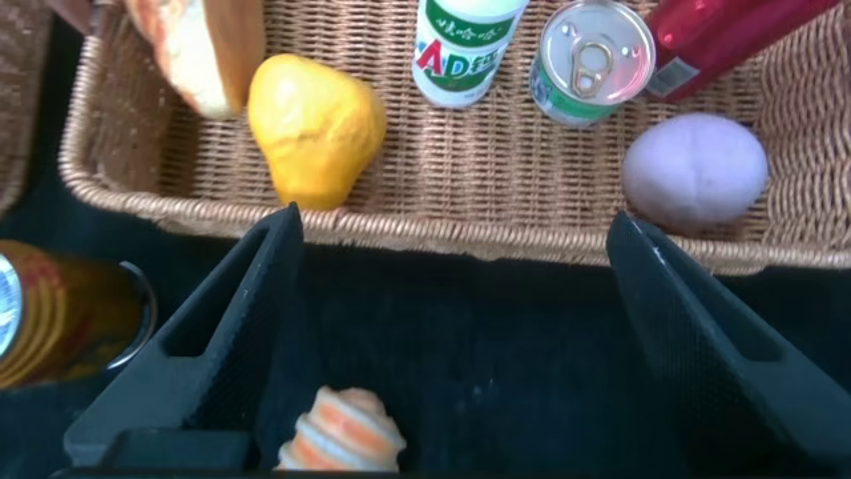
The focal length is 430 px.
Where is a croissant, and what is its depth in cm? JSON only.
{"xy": [347, 439], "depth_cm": 21.9}
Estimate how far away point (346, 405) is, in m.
0.225
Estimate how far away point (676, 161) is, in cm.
22.9
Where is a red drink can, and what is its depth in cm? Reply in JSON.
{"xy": [710, 32], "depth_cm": 22.0}
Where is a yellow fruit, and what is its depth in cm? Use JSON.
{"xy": [317, 117], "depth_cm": 20.6}
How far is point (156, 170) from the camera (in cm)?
25.9
